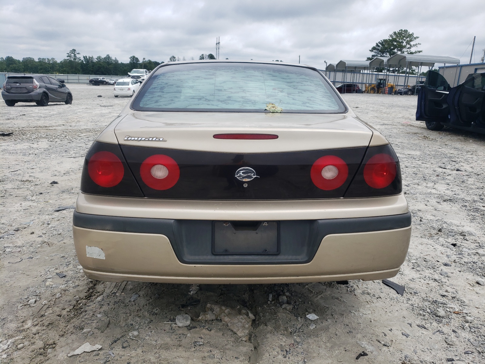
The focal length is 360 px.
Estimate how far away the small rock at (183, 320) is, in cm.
182.0
